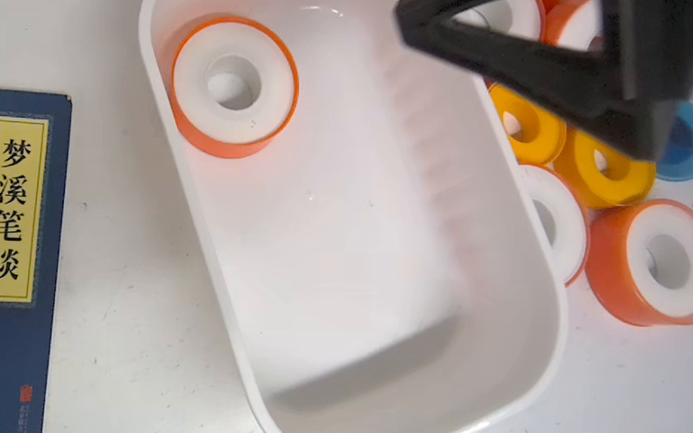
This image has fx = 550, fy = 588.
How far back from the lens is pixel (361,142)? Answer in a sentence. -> Along the camera's viewing axis, pixel (361,142) is 339 mm out.
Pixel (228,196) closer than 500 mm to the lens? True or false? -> true
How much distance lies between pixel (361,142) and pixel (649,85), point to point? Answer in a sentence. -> Pixel (361,142) and pixel (649,85) are 200 mm apart.
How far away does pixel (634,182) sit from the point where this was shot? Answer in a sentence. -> The z-distance from the camera to pixel (634,182) is 395 mm.
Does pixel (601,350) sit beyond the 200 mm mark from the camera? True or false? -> true
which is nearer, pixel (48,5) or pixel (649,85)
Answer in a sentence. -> Depth-wise, of pixel (48,5) and pixel (649,85), the nearer is pixel (649,85).
